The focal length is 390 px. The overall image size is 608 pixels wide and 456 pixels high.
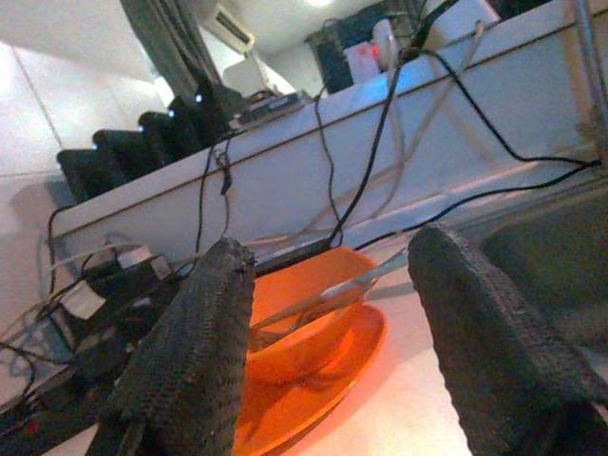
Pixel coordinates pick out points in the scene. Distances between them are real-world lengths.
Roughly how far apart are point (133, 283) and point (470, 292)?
22.58 inches

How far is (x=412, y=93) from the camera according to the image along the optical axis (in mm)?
540

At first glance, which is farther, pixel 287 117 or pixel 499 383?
pixel 287 117

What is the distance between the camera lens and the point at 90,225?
0.68m

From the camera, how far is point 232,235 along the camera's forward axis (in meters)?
0.63

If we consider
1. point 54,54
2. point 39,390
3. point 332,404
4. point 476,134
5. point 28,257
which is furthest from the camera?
point 54,54

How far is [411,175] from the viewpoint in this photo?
57.3 cm

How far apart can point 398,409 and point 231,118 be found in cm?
54.2

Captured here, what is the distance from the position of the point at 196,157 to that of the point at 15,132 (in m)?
0.37

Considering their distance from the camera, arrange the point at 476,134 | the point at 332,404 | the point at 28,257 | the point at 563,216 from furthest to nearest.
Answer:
the point at 28,257, the point at 476,134, the point at 563,216, the point at 332,404

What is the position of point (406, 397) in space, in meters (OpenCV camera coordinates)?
(0.062, 0.105, 0.240)

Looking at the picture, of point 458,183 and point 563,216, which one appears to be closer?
point 563,216

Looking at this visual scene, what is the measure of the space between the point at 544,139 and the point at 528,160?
0.132 ft

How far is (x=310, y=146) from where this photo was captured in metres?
0.58

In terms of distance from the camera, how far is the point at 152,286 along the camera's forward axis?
0.58m

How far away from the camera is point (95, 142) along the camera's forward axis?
0.66 m

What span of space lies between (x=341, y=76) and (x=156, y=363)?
2.016 ft

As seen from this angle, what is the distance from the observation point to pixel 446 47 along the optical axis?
50.5 centimetres

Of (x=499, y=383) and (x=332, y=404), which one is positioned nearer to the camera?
(x=499, y=383)

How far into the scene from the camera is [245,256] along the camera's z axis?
0.10 m

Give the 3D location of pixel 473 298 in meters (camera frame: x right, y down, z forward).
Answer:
(0.031, 0.013, 0.072)

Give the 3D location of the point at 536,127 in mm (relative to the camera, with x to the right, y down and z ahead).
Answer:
(319, -142, 532)

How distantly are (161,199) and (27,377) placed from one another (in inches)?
12.70
